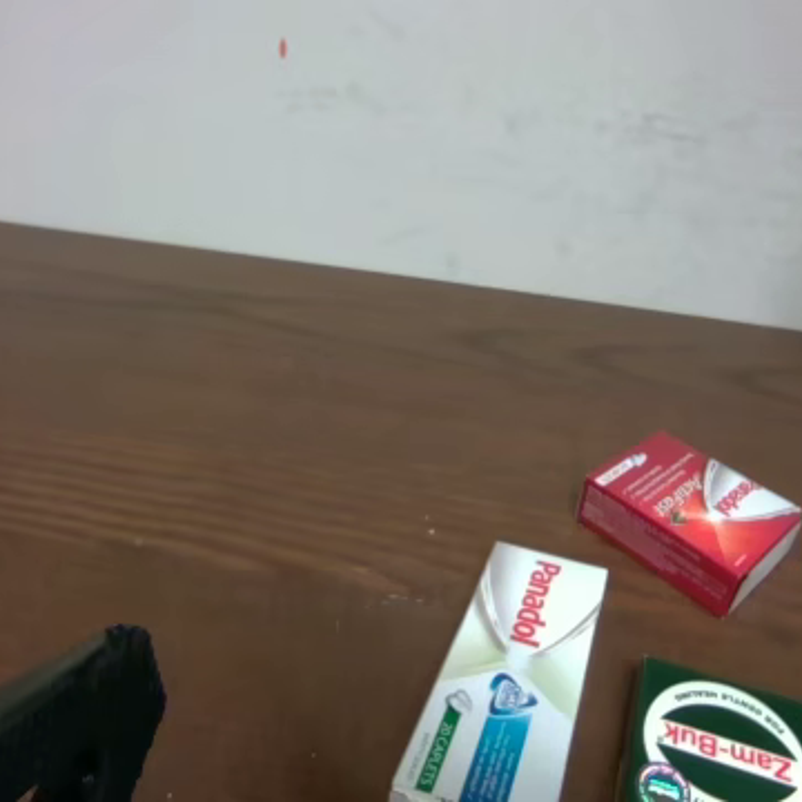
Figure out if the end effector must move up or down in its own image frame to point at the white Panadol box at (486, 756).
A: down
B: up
A
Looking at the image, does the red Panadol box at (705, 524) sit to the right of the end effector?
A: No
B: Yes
B
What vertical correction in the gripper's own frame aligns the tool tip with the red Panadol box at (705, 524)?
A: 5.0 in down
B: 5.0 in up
A
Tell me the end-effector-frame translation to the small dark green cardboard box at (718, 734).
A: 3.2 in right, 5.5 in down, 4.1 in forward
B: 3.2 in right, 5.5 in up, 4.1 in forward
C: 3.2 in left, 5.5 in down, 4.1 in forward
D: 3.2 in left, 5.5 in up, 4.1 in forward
A
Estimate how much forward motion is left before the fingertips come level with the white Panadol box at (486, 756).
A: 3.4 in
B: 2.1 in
A
